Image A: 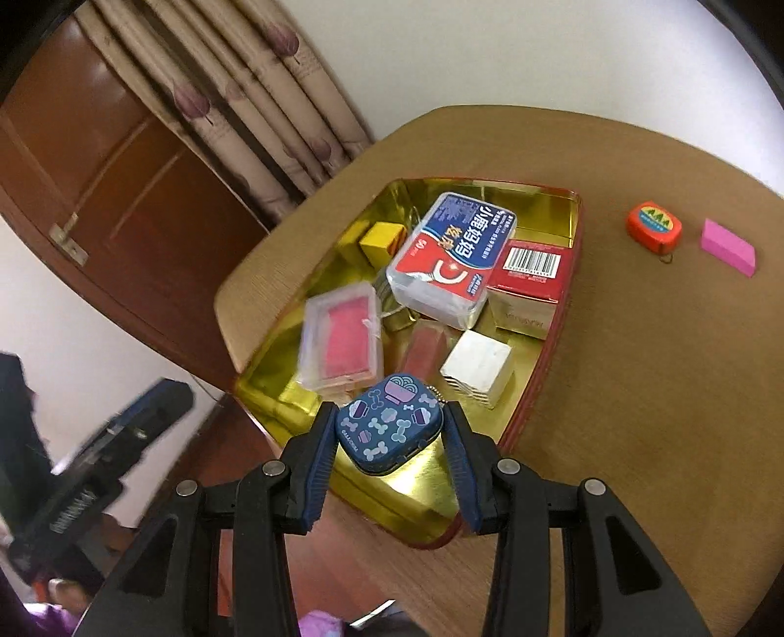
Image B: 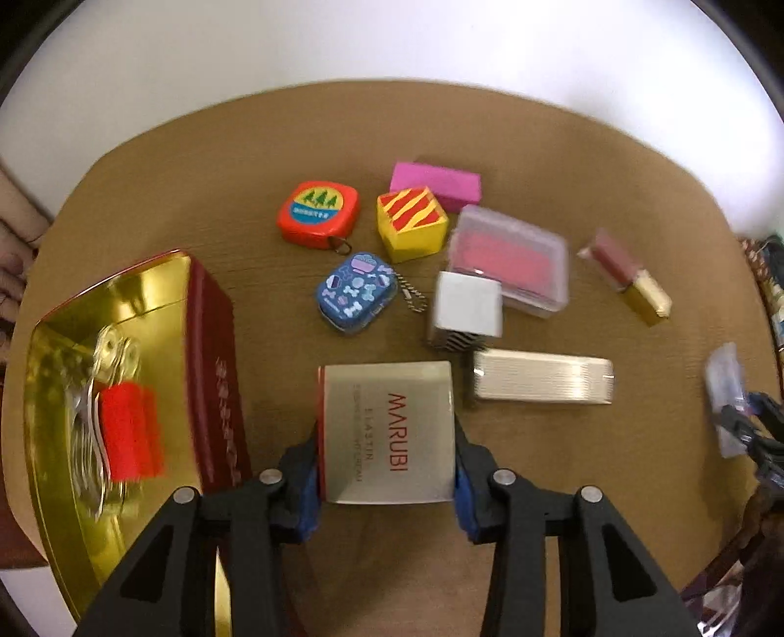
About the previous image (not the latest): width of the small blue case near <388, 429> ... 3.9 cm.
